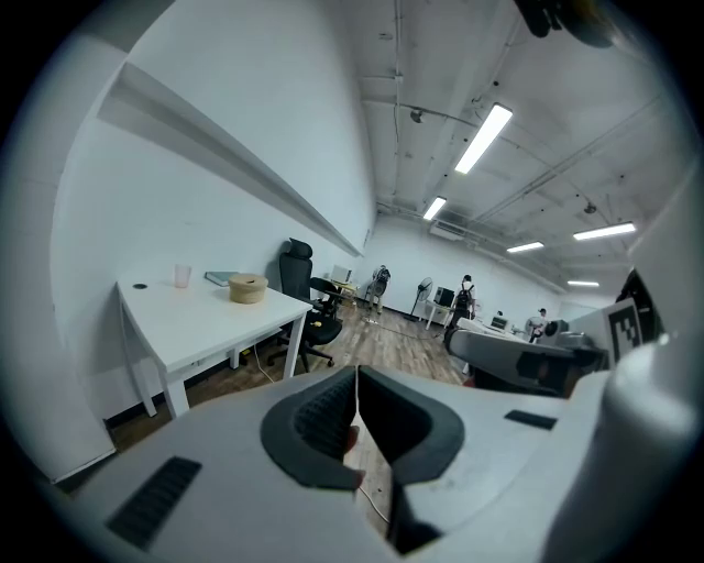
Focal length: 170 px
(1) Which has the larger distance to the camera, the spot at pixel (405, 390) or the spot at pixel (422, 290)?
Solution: The spot at pixel (422, 290), by depth.
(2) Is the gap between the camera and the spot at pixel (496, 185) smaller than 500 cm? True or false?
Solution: True.
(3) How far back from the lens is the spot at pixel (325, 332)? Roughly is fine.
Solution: About 141 cm.
